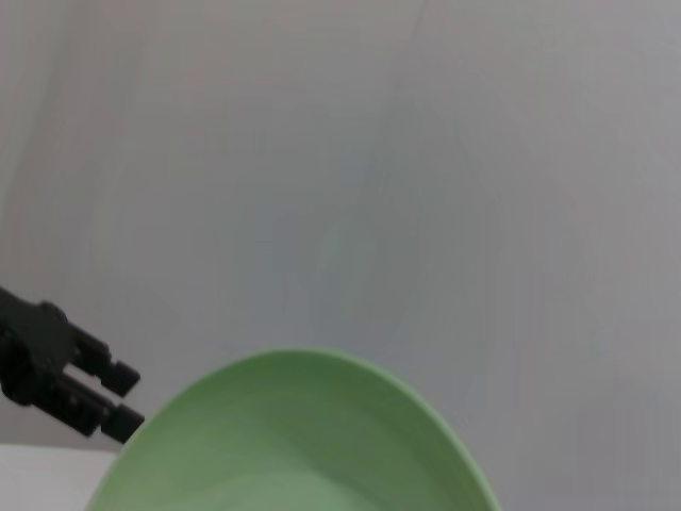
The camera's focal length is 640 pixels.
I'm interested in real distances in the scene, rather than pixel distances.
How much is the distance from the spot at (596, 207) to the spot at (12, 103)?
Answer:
In the real scene, the spot at (596, 207) and the spot at (12, 103) are separated by 1112 mm, point to point.
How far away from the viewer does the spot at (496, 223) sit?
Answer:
The spot at (496, 223) appears at a camera distance of 556 mm.
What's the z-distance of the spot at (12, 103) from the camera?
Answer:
The range from the camera to the spot at (12, 103) is 1212 mm.
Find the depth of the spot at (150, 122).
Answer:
Along the camera's viewing axis, the spot at (150, 122) is 980 mm out.
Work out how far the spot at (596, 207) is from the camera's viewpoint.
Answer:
The depth at the spot at (596, 207) is 498 mm.
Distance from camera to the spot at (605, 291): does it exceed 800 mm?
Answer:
no
